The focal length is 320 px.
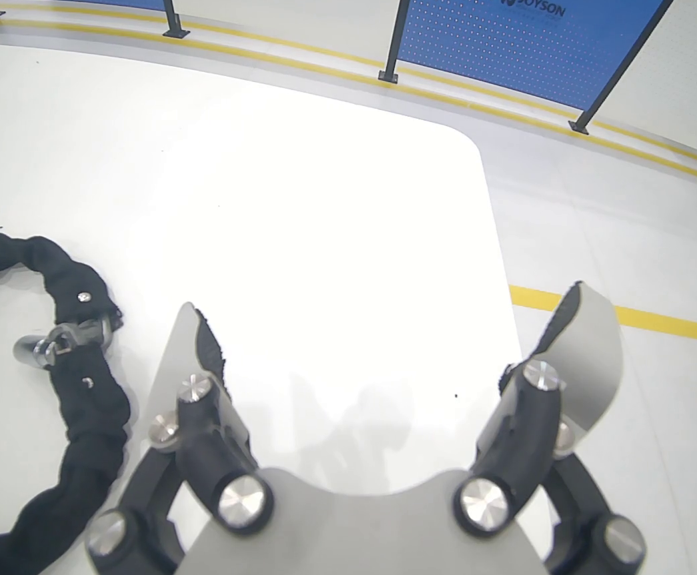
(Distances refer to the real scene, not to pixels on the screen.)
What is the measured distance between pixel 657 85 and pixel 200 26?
10.808ft

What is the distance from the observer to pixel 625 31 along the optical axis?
1766 mm

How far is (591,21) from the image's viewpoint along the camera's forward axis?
1777 mm

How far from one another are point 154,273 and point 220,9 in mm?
2735

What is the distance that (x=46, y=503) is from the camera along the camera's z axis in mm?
147

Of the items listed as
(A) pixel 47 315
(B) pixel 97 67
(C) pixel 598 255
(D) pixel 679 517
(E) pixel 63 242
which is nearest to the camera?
(A) pixel 47 315

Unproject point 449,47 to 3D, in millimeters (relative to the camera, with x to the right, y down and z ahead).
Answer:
(696, -1647, 2101)

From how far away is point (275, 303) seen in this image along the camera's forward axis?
0.794ft

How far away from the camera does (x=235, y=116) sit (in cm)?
36.3

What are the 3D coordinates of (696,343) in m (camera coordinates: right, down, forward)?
(1.630, 0.265, 1.307)

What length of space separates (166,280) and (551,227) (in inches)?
73.71

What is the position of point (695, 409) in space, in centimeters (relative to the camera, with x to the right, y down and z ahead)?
(141.8, 50.2, 112.8)

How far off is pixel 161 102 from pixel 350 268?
0.302 meters

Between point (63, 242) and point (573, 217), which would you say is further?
point (573, 217)

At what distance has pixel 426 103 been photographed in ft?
7.153

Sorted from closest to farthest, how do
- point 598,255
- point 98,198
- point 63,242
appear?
point 63,242, point 98,198, point 598,255

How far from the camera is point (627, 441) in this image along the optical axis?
41.24 inches

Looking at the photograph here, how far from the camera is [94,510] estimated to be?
0.156 meters

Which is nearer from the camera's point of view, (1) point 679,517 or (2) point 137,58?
(1) point 679,517

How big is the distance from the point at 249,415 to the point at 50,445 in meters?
0.109

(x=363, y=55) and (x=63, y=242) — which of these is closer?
(x=63, y=242)

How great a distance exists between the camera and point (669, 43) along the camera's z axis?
68.41 inches

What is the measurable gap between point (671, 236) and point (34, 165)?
2.680 m
